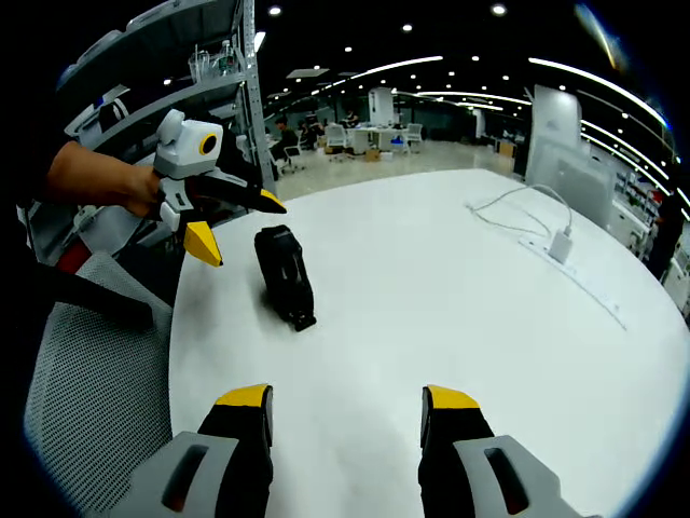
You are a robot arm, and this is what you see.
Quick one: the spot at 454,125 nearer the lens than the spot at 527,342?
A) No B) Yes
A
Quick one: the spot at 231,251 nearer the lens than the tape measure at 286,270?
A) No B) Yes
A
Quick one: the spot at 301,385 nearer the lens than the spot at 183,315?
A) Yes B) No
A
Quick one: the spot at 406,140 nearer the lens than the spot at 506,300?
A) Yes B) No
B
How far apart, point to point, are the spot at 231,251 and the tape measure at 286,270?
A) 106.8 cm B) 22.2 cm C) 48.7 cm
B
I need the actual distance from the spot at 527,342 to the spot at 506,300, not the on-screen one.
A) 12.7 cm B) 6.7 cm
B
